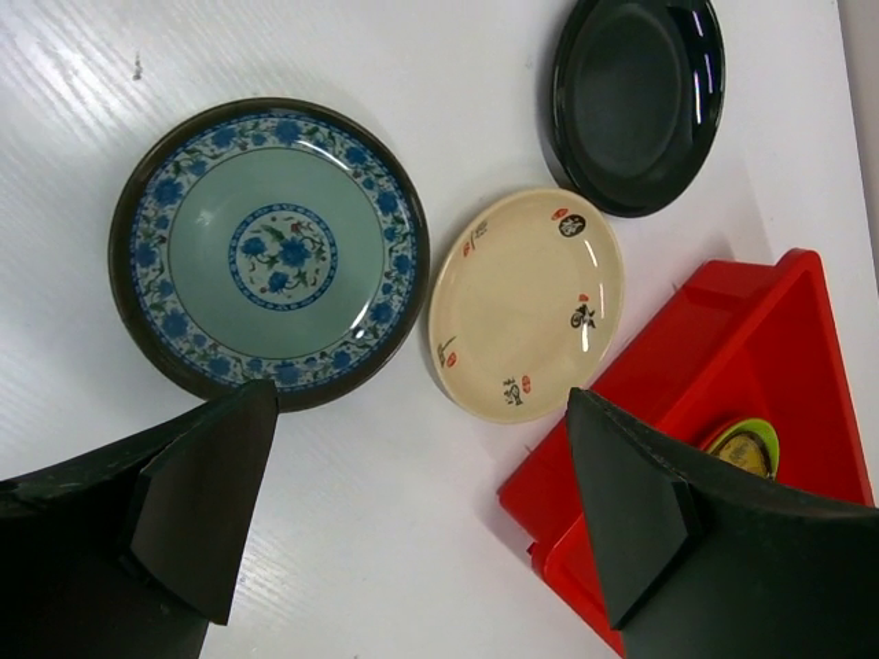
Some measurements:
finger-to-red plastic bin seen at 751,321 gap: 29.3 centimeters.
the blue-grey patterned plate seen at 269,253 lateral offset from the fingertips: 7.8 centimeters left.
range to the cream plate seen at 526,305 from gripper tips: 21.2 centimeters.
end effector to the blue-grey patterned plate seen at 269,253 axial: 11.5 centimeters.
